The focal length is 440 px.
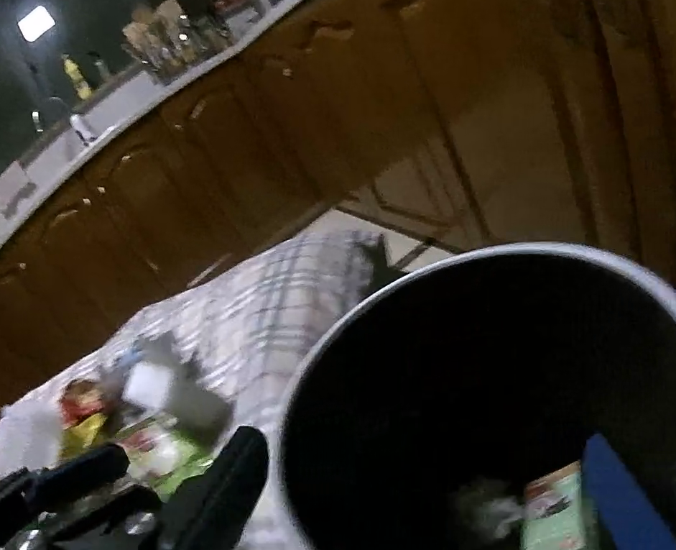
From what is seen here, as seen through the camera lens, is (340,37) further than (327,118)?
No

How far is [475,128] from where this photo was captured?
0.725 meters

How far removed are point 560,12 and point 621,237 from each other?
1.173 feet

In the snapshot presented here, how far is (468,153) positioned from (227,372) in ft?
2.119

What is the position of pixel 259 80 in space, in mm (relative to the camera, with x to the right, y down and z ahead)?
(-298, -685, 1462)

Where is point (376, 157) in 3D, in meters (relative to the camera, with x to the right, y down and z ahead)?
(0.092, -0.306, 1.129)

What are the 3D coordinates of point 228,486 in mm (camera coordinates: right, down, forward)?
(-26, 46, 90)

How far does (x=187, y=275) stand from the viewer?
1.610 metres

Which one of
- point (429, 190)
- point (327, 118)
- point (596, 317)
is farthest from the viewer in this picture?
point (327, 118)

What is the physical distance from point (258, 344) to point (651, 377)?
25.8cm

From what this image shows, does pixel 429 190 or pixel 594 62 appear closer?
pixel 594 62

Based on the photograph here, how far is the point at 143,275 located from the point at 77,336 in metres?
0.353

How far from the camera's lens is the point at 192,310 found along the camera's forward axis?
463mm

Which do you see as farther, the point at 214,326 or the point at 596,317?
the point at 214,326

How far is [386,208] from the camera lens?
4.265 ft

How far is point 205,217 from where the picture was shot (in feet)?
5.197

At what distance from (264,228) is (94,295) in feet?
2.306

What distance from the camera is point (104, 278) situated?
58.13 inches

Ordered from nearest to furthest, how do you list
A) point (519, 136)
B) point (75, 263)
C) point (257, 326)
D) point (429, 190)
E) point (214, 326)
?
point (257, 326) → point (214, 326) → point (519, 136) → point (429, 190) → point (75, 263)

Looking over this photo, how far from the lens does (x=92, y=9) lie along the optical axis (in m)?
1.644

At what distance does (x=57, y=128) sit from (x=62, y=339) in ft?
3.055

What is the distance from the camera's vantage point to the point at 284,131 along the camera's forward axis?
5.273ft

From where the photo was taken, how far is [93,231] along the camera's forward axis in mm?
1423
